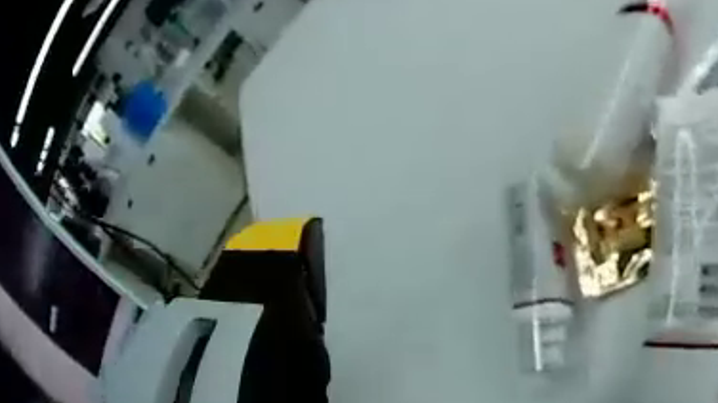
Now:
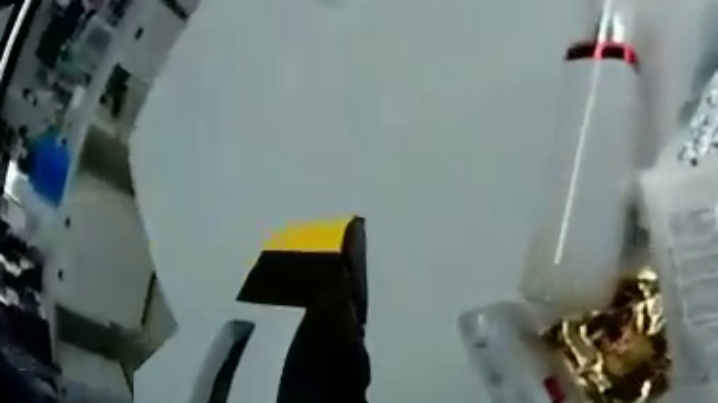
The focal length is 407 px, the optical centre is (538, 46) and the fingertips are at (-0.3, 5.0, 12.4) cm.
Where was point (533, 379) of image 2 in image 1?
[546, 238]
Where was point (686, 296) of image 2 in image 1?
[672, 188]
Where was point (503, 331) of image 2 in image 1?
[534, 196]
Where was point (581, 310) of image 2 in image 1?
[597, 200]
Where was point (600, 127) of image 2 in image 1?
[636, 64]
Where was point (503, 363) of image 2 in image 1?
[528, 218]
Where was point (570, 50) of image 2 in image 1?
[623, 7]
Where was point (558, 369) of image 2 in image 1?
[566, 240]
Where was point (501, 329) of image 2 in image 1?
[533, 194]
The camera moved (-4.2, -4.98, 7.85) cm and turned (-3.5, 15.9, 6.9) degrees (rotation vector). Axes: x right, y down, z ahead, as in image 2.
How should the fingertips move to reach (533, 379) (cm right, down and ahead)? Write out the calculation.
In image 1: (546, 238)
Lens distortion: too large to triangulate
Estimated depth ≈ 13.5 cm
Right of the camera ≈ -0.2 cm
Down from the camera ≈ 14.7 cm
From the fingertips = (right, down, depth) − fingertips = (-0.2, 14.7, 13.5) − (-0.3, 5.0, 12.4) = (0.1, 9.7, 1.1) cm
Is that point where the fingertips would close? no
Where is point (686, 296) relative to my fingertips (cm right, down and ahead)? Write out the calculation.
In image 1: (672, 188)
Lens distortion: too large to triangulate
Estimated depth ≈ 13.9 cm
Right of the camera ≈ 6.2 cm
Down from the camera ≈ 10.5 cm
From the fingertips = (right, down, depth) − fingertips = (6.2, 10.5, 13.9) − (-0.3, 5.0, 12.4) = (6.5, 5.5, 1.5) cm
Is that point where the fingertips would close? no
